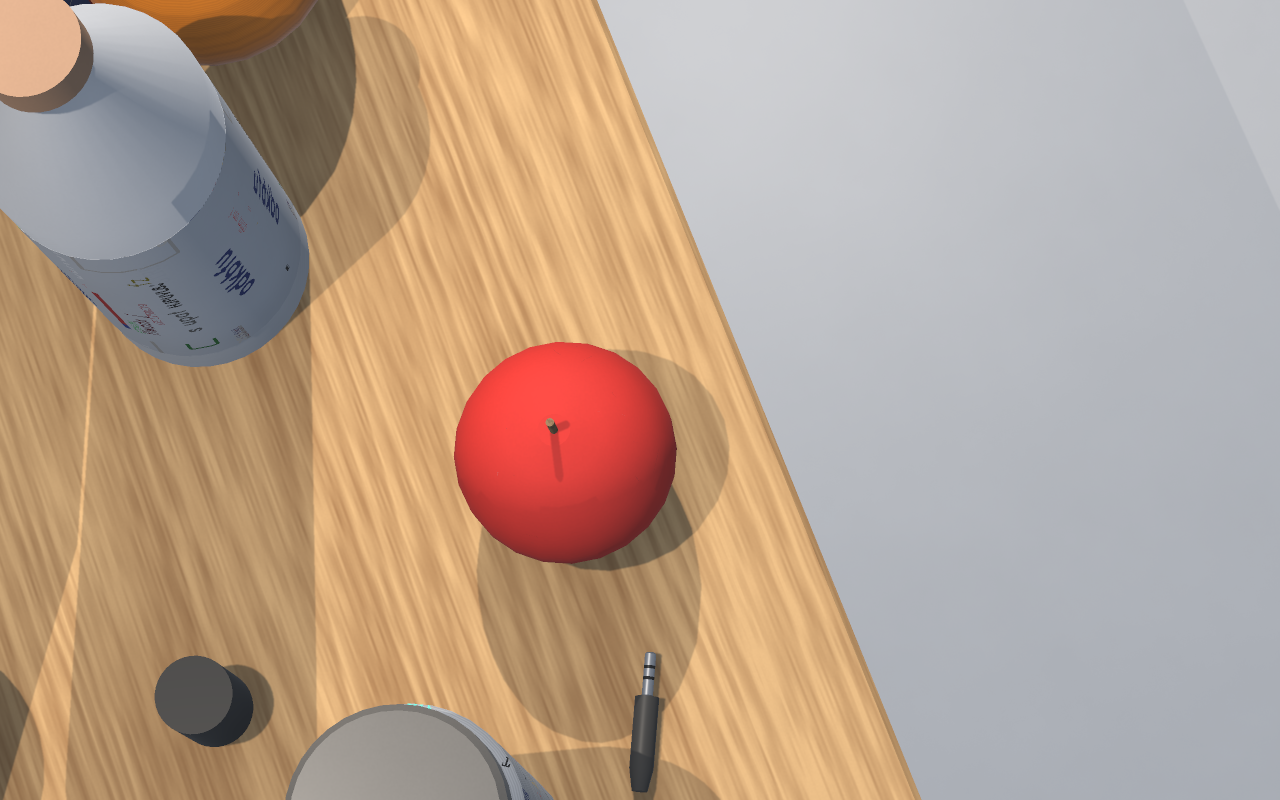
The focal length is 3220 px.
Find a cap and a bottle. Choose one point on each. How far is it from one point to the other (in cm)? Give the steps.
Cap: at (203, 701), depth ≈ 98.3 cm
Bottle: at (143, 183), depth ≈ 88.8 cm
Difference in the image plane ≈ 15.2 cm
Depth difference = 98.3 − 88.8 = 9.5 cm
Straight-line distance = √(difference in the image plane² + depth difference²) = √(15.2² + 9.5²) = 17.9 cm
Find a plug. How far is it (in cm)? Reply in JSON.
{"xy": [644, 730], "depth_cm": 99.3}
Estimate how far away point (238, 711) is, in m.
0.993
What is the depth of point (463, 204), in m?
1.045
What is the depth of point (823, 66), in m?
1.935
